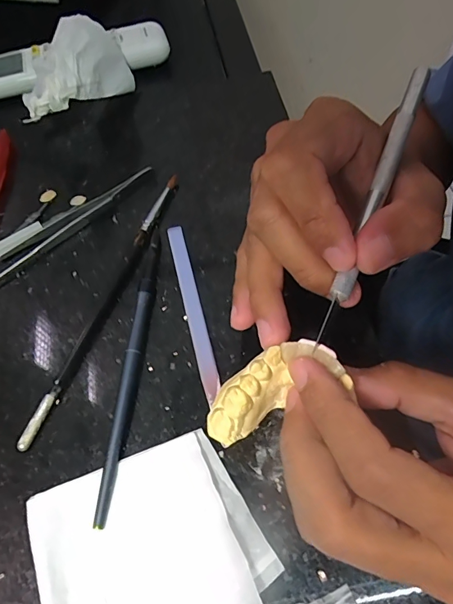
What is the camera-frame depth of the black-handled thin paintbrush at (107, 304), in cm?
24.4
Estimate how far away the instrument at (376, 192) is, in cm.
16.6
